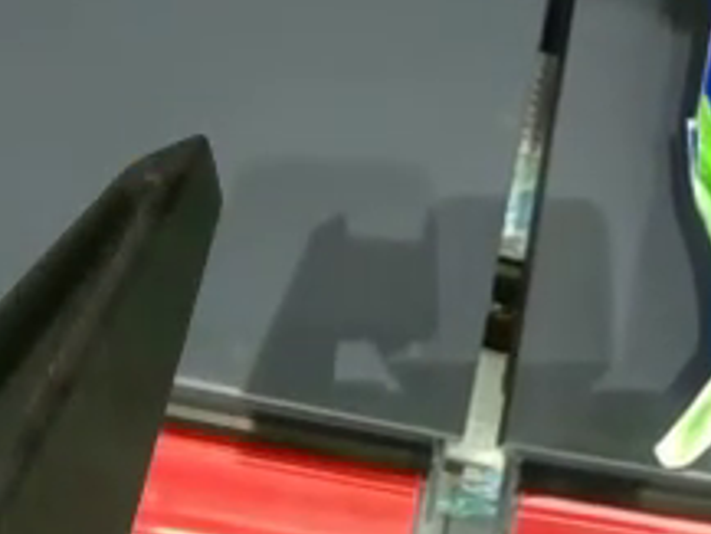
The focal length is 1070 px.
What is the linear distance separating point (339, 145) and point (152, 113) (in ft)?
0.15

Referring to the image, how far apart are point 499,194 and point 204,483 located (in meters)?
0.10

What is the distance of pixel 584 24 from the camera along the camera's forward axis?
0.915ft

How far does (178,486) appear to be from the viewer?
0.25 metres

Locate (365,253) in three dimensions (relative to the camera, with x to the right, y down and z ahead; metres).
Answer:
(0.003, -0.003, 0.258)

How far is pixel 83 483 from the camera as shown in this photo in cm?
9.3

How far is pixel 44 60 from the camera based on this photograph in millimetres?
276

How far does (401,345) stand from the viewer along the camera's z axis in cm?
25.0

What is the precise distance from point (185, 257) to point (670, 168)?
0.18 meters

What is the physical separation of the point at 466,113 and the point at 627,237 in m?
0.05

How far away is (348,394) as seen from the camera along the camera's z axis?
0.25 m

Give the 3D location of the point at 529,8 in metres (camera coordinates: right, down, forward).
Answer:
(0.046, -0.069, 0.280)

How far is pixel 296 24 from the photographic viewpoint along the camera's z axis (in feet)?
0.92

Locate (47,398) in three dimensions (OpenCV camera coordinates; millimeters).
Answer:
(-23, 10, 88)

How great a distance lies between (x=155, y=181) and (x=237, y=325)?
5.71 inches

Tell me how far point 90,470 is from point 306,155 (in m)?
0.18

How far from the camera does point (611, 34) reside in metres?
0.28

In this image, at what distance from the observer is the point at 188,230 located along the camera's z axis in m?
0.11
